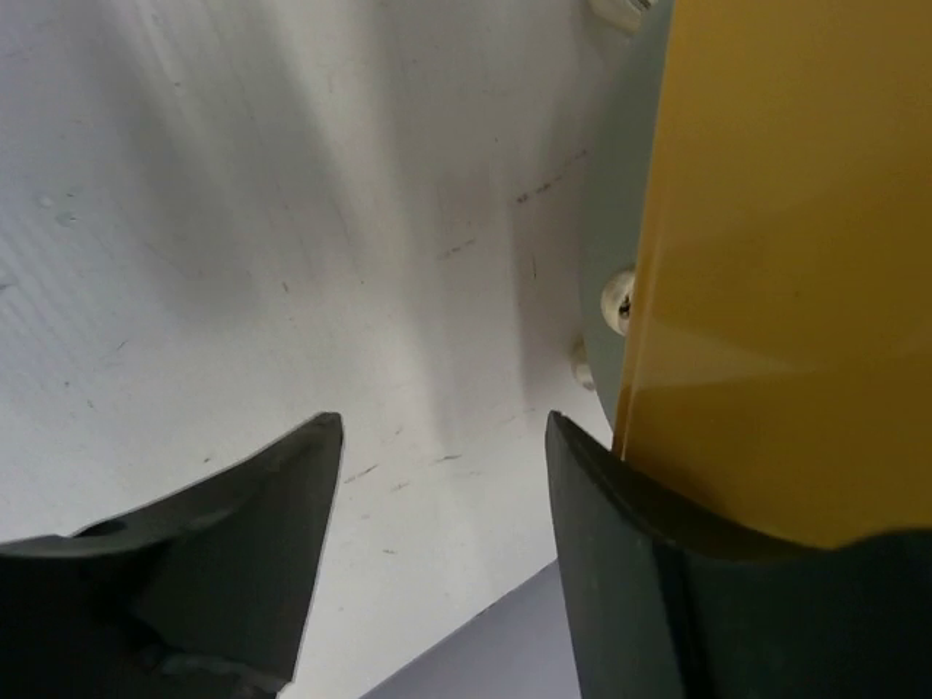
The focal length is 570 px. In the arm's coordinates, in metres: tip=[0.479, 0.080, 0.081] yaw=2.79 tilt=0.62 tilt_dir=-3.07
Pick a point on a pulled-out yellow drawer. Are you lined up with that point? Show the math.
Pulled-out yellow drawer: pixel (787, 264)
Spot straight below the gripper: (347, 314)
Gap right in the picture: about 0.018 m
Gap up in the picture: about 0.068 m
Picture right, in the arm's axes = (cos(yaw), sin(yaw)) = (cos(2.79), sin(2.79)) = (-0.939, 0.344)
Picture up, in the arm's axes = (-sin(yaw), cos(yaw)) = (-0.344, -0.939)
Move = gap right * picture right + gap up * picture up = 0.018 * (-0.939, 0.344) + 0.068 * (-0.344, -0.939) = (-0.040, -0.058) m
New position = tip + move = (0.479, 0.080) + (-0.040, -0.058) = (0.439, 0.022) m
Distance to move = sqrt((-0.040)^2 + (-0.058)^2) = 0.070 m
Lined up (within 0.02 m)? 0.070 >= 0.02, so no
